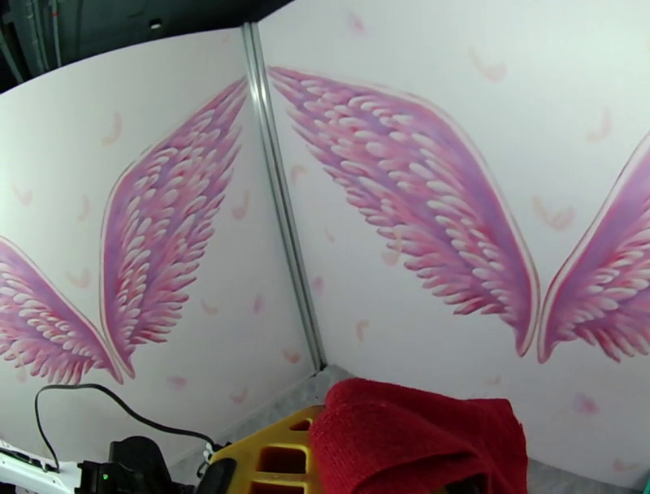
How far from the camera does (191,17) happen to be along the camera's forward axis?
2.73 meters

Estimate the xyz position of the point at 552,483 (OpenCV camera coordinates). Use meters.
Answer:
(0.436, 0.470, 0.438)

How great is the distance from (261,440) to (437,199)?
1.647 feet

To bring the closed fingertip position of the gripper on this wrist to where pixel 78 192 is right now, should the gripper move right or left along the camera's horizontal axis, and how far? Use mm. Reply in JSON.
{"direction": "left", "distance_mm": 514}

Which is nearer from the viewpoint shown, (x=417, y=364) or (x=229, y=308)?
(x=417, y=364)

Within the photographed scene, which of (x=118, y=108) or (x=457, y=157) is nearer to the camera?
(x=457, y=157)

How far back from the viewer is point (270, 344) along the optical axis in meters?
0.89

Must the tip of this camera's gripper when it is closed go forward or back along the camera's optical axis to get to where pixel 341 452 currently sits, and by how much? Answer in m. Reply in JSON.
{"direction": "back", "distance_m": 0.027}

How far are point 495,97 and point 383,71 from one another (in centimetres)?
19.5

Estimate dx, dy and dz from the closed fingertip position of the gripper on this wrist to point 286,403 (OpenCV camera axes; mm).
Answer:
(-133, 363, 752)

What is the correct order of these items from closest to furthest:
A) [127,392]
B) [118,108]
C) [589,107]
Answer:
[589,107] → [118,108] → [127,392]

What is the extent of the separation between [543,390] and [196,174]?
2.652 ft

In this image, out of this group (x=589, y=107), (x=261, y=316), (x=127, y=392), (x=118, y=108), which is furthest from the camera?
(x=261, y=316)

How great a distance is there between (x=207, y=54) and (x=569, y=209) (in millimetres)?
753

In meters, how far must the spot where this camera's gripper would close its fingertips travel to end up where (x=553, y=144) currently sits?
0.42

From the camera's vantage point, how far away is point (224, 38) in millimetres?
642

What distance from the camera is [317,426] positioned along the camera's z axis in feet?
0.23

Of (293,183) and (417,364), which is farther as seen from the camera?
(293,183)

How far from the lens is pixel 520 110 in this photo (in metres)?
0.37

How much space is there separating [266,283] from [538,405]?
0.68m

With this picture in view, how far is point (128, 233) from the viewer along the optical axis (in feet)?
2.00

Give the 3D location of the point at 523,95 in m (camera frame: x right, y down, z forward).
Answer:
(0.241, -0.196, 0.353)

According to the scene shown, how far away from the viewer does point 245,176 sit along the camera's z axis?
0.76 m

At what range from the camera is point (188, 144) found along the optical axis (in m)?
0.66

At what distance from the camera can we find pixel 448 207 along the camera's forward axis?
0.51m

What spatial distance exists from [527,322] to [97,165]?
83.1 cm

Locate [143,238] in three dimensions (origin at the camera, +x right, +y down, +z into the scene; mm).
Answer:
(-402, -22, 635)
